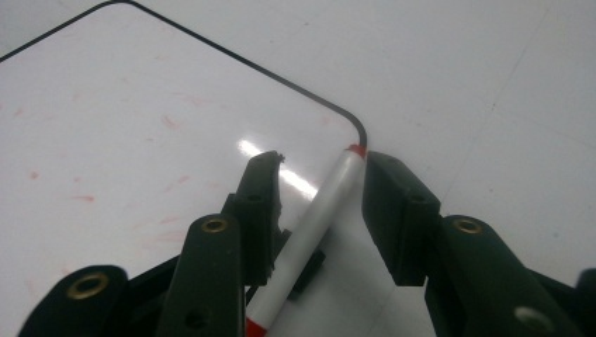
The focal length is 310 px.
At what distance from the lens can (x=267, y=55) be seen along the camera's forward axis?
181 millimetres

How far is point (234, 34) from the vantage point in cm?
19.1

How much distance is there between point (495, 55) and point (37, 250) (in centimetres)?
24.7

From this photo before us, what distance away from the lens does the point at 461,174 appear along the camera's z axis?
138 millimetres

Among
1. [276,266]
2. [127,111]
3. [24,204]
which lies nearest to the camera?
[276,266]

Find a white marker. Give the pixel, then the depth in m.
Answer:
[316,225], 0.118 m

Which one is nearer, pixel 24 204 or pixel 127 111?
pixel 24 204

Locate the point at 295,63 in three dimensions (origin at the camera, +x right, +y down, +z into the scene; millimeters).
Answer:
(-1, -60, 177)

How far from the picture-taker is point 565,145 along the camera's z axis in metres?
0.146

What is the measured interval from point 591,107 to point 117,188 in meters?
0.235

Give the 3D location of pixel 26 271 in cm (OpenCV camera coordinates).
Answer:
(-10.3, 3.9, 11.5)

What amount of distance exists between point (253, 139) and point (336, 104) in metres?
0.048

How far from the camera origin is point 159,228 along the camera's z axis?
0.404 ft

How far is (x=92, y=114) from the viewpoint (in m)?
0.155

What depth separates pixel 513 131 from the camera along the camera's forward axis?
15.0 centimetres

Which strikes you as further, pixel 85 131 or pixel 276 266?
pixel 85 131

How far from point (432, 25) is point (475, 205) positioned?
125mm

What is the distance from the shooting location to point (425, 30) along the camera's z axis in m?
0.191
